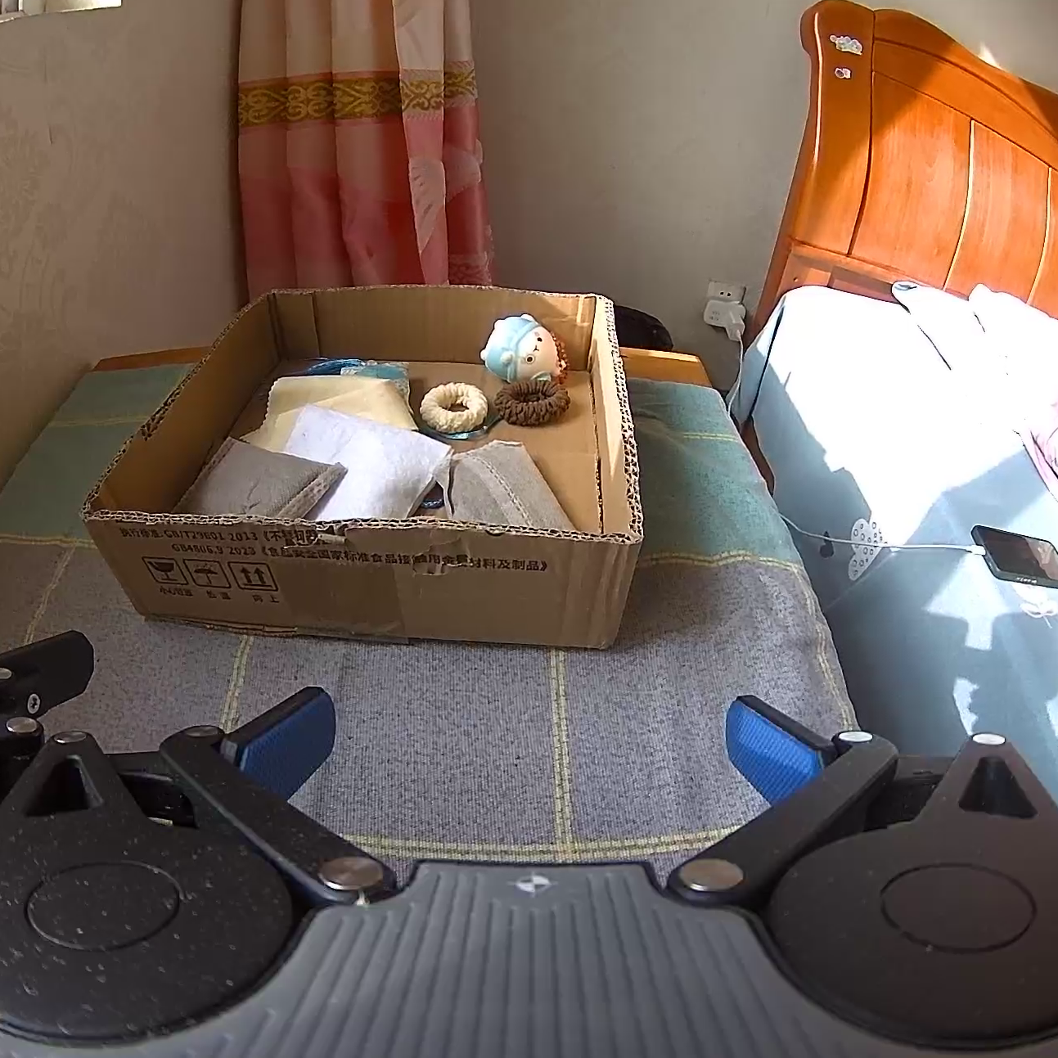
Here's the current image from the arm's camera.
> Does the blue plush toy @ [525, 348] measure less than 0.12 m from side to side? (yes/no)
Yes
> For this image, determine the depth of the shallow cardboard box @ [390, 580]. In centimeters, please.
24.7 cm
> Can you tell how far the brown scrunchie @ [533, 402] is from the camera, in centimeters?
37.7 cm
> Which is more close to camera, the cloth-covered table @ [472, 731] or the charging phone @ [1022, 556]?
The cloth-covered table
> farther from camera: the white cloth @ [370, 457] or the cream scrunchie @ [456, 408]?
The cream scrunchie
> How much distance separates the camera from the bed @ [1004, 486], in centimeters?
62.1 cm
